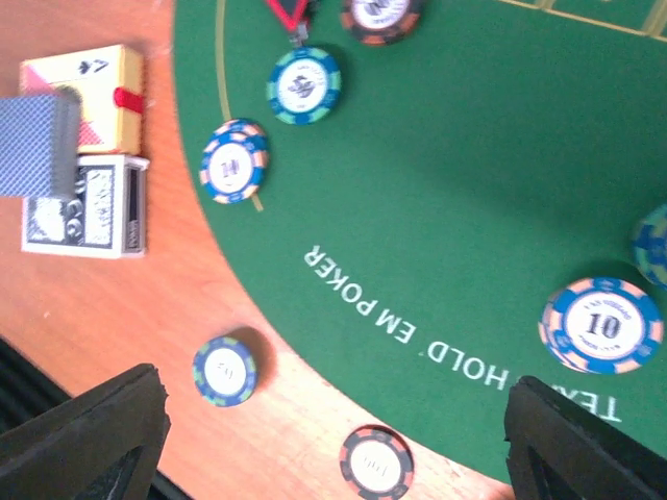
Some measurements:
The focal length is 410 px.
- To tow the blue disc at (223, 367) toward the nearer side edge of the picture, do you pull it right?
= no
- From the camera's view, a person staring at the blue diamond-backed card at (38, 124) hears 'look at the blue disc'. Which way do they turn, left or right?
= right
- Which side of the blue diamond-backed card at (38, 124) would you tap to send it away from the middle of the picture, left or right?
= right
